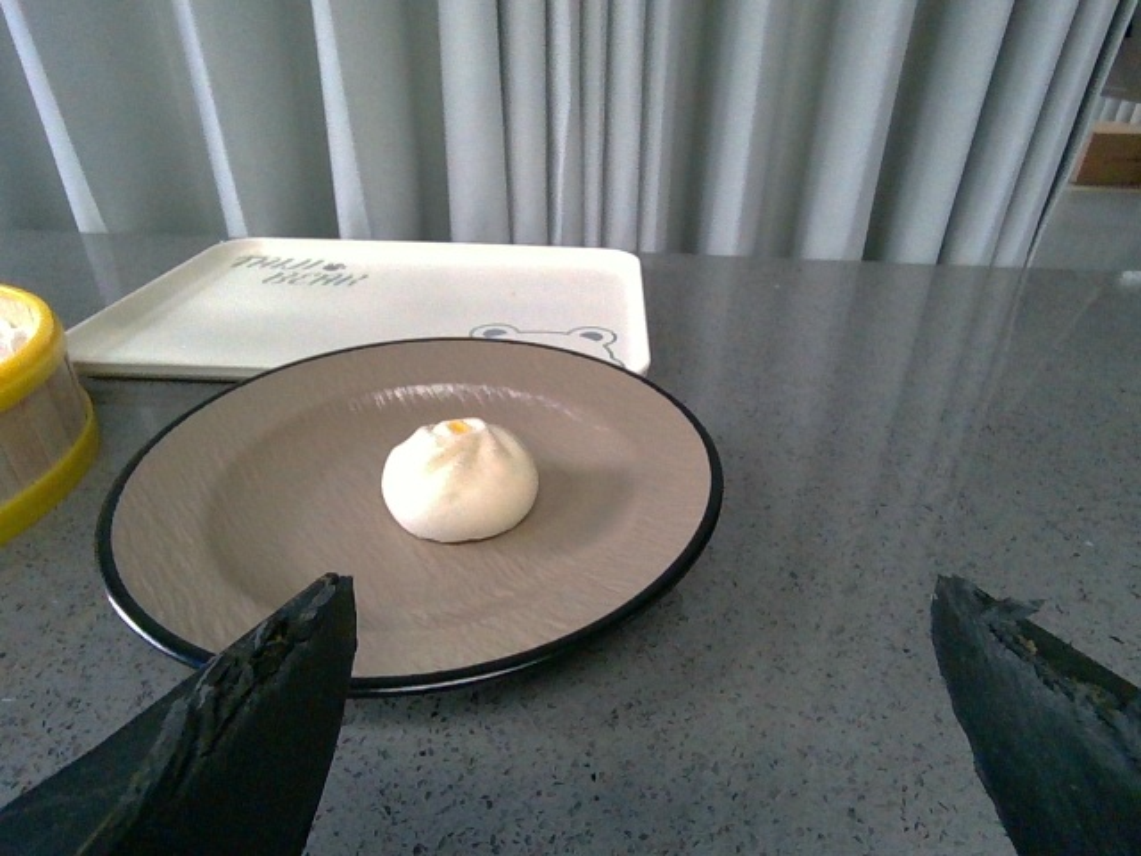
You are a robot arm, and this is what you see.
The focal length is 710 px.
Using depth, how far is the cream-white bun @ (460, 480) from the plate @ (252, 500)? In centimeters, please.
9.0 cm.
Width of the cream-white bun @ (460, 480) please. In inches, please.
2.3 in.
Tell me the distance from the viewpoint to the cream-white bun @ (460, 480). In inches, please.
10.0 in.
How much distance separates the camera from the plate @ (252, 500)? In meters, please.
0.278 m.
